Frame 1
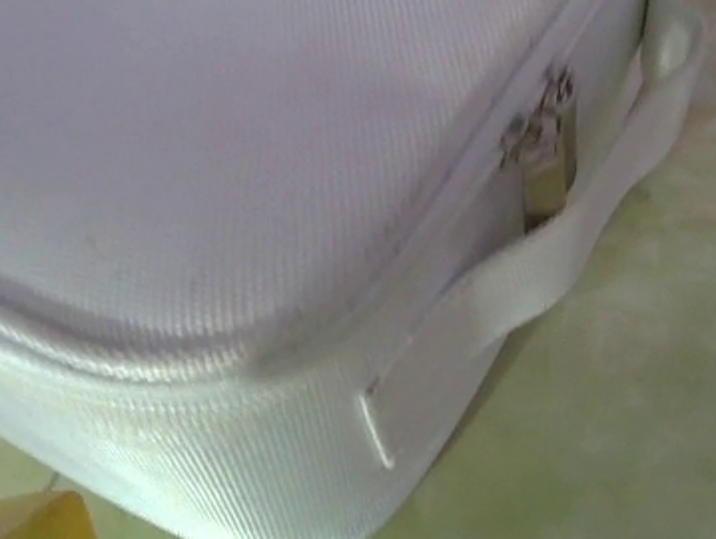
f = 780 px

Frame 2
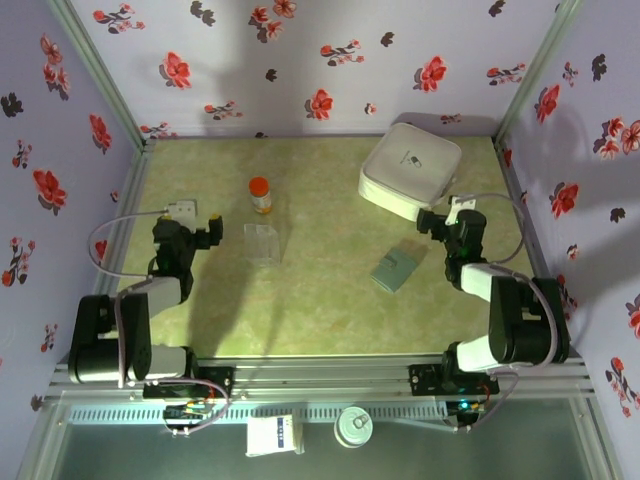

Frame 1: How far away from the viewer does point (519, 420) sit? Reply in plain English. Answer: About 20.8 cm from the camera.
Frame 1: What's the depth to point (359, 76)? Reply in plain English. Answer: Around 15.7 cm.
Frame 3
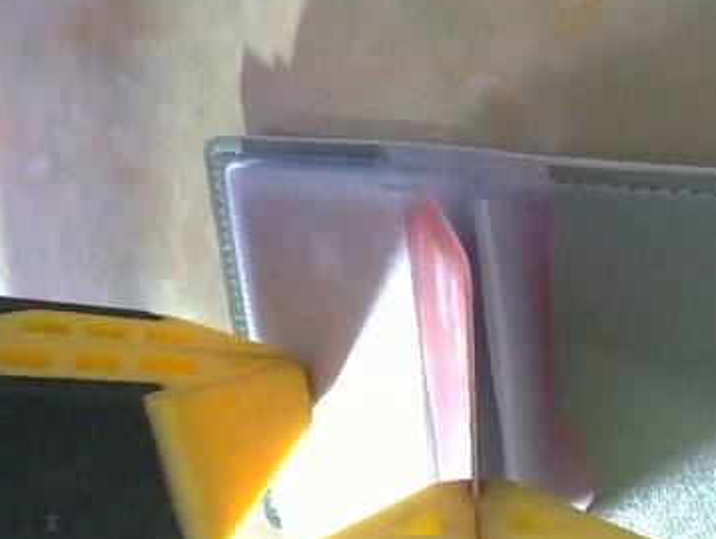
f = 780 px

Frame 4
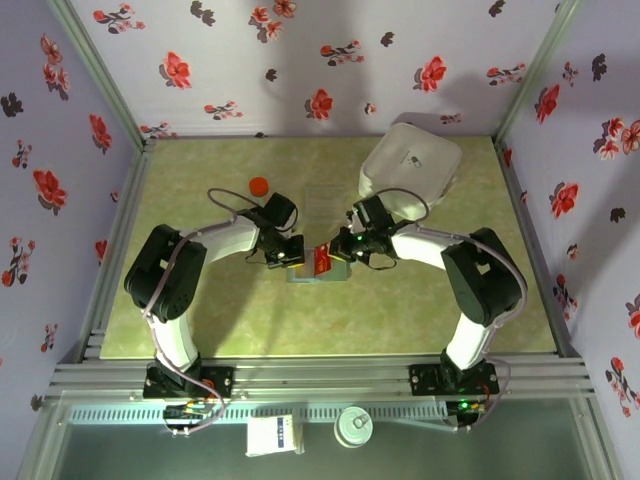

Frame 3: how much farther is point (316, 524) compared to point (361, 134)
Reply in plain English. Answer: Depth difference is 4.3 cm.
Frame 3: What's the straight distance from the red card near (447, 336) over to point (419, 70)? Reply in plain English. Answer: Best guess: 4.7 cm.
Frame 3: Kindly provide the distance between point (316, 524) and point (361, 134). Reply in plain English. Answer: Looks like 9.9 cm.
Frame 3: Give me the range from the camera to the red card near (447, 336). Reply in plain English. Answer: The depth is 13.4 cm.
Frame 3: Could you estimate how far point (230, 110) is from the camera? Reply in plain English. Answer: Close to 19.1 cm.
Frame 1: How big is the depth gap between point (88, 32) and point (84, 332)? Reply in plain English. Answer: It's 5.3 cm farther away.
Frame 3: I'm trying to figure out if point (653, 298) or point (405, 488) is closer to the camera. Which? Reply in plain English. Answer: It's point (653, 298).
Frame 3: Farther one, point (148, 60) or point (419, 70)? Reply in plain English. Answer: Point (148, 60) sits farther back.
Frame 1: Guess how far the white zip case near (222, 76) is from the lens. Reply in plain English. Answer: Approximately 16.5 cm.
